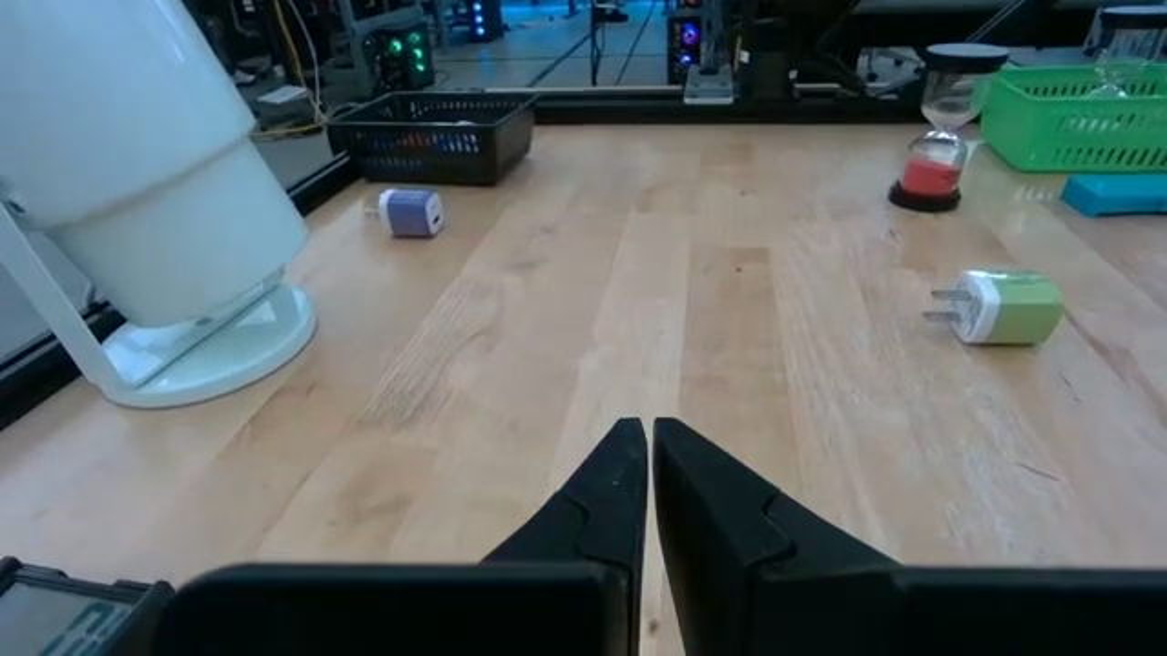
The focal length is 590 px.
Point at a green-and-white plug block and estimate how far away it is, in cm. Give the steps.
Pixel: (1007, 303)
Edge pixels: (994, 270), (994, 343)
Size in the image = 343 − 270 = 73 px
Physical size ≈ 3.3 cm
Depth = focal length × physical size ÷ size in the image = 590 × 3.3 ÷ 73 = 26.7 cm
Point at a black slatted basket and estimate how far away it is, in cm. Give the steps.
Pixel: (403, 135)
Edge pixels: (330, 139), (531, 139)
Size in the image = 531 − 330 = 201 px
Physical size ≈ 16.9 cm
Depth = focal length × physical size ÷ size in the image = 590 × 16.9 ÷ 201 = 49.6 cm
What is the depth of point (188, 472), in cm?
23.3
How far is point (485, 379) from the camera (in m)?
0.272
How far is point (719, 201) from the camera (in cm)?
42.8
